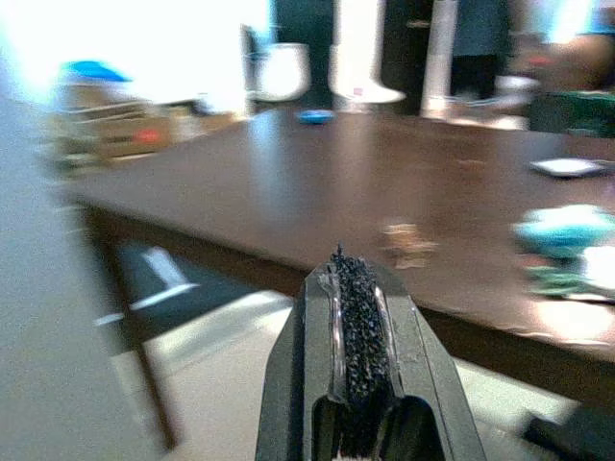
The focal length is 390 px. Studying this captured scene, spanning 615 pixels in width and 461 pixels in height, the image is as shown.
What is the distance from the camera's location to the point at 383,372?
71 mm

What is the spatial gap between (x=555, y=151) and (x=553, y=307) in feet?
2.165

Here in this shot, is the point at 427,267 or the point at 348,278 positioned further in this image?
the point at 427,267

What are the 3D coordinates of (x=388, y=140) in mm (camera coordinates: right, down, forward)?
(194, -204, 933)

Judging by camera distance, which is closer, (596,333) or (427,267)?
(596,333)

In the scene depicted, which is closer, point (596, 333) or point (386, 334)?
point (386, 334)

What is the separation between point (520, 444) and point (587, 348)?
2.375 feet

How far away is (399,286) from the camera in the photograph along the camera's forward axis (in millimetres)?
88

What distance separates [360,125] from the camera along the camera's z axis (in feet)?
3.470

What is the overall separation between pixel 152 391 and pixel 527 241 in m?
0.835

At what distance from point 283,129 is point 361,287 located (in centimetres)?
104.8

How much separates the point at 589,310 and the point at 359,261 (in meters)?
0.348

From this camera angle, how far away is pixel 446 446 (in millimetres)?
62

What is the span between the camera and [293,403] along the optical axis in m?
0.066

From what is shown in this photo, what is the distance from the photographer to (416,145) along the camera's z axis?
2.944 feet

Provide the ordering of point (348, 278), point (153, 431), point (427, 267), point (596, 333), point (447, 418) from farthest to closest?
point (153, 431), point (427, 267), point (596, 333), point (348, 278), point (447, 418)

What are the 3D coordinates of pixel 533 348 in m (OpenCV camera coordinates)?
(0.188, 0.102, 0.322)

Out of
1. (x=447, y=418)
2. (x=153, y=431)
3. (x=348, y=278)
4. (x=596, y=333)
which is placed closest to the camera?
(x=447, y=418)

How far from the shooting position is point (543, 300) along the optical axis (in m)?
0.361

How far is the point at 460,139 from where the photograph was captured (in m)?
0.919

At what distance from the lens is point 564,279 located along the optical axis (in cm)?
38.7

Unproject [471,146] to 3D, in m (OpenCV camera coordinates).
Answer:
(0.372, -0.181, 0.885)
